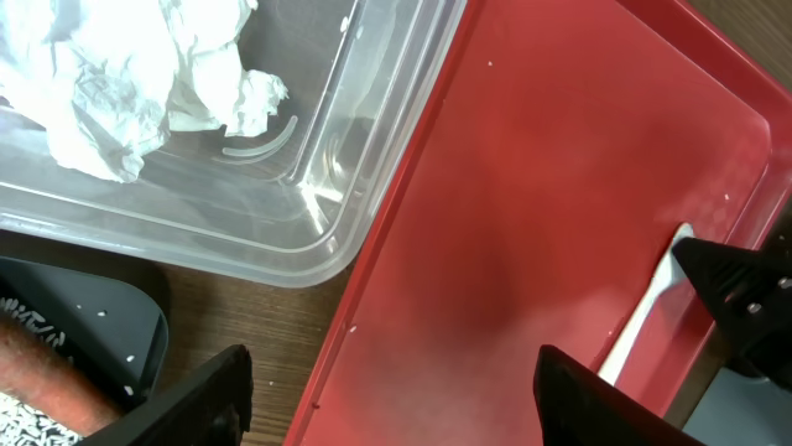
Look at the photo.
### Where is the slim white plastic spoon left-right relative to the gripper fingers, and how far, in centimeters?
21.1 right

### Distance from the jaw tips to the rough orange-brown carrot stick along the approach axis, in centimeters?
5.9

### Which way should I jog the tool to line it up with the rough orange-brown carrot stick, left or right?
left

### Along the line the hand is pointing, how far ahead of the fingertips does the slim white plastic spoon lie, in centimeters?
18.8

